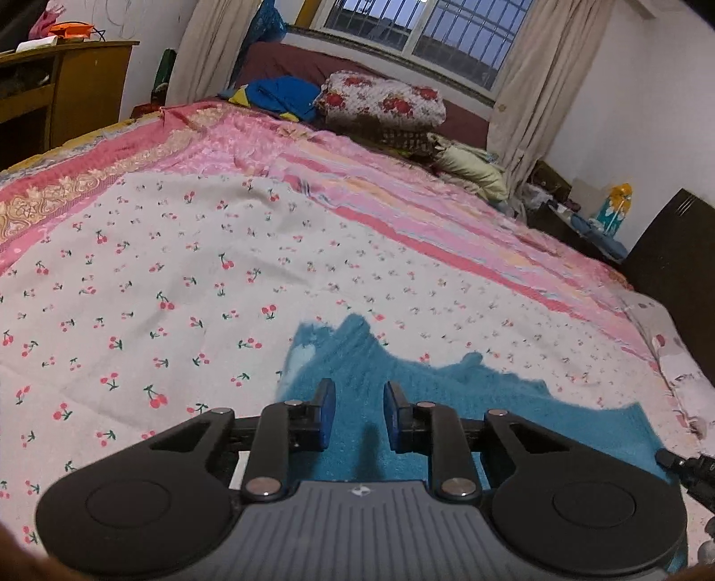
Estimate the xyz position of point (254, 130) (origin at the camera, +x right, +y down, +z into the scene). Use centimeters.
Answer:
(-25.1, -42.6, 68.3)

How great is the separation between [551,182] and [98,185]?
2.091m

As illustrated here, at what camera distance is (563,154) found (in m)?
1.710

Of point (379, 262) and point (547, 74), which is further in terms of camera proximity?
point (547, 74)

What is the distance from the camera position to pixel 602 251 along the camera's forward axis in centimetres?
120.4

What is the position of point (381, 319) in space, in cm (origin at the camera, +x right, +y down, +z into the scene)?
(2.1, 1.0, 32.0)

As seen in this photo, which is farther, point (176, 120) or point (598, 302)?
point (598, 302)

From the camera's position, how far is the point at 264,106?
1336mm

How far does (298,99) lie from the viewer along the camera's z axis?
4.537 ft

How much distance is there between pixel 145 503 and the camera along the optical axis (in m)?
0.046

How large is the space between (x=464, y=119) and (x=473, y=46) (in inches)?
24.72

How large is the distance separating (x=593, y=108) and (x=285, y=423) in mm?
2423

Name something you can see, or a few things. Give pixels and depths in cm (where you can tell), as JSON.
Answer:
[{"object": "pink striped quilt", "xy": [402, 188], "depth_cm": 70.1}, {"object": "cherry-printed white bedsheet", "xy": [179, 277], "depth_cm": 24.3}, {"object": "small teal fuzzy knitted garment", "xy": [452, 402]}]

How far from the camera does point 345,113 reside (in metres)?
1.247

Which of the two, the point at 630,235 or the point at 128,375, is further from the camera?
the point at 630,235

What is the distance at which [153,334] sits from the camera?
20.1 centimetres

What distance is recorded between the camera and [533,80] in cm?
140.2

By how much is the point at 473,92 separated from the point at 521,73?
1.118 ft
